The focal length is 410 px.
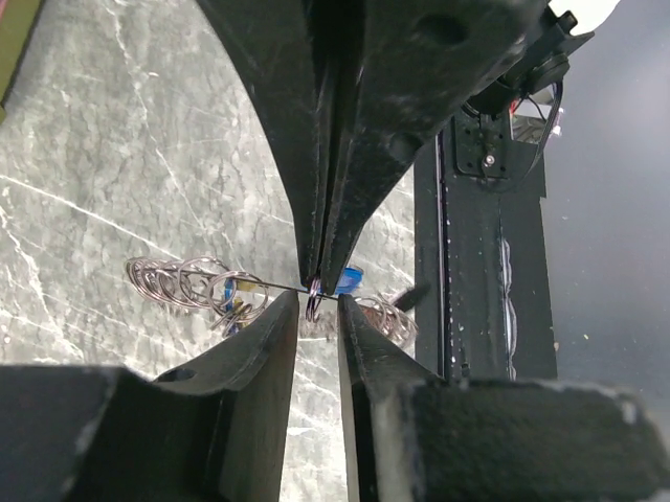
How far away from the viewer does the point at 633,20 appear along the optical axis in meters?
0.552

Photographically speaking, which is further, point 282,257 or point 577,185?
point 577,185

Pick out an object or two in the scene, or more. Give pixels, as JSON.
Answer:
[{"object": "small ring", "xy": [314, 304]}]

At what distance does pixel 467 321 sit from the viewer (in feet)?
1.368

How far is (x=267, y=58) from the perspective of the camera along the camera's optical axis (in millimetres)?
73

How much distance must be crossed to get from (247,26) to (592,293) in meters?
0.493

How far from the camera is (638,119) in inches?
20.28

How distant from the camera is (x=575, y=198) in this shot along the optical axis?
472 millimetres

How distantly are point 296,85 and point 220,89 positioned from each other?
1.277 ft

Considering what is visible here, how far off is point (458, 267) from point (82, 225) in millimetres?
366

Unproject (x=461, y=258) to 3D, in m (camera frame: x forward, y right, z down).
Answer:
(0.431, 0.134, 0.006)

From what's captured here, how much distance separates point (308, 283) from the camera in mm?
144

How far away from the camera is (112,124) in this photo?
0.395 metres

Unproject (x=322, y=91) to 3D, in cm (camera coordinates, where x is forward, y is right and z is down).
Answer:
(8.0, -0.2, -3.2)

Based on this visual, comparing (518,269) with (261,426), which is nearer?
(261,426)

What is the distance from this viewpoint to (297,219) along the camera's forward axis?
4.68 inches

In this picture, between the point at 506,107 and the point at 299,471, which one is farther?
the point at 506,107

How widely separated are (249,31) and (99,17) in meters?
0.464
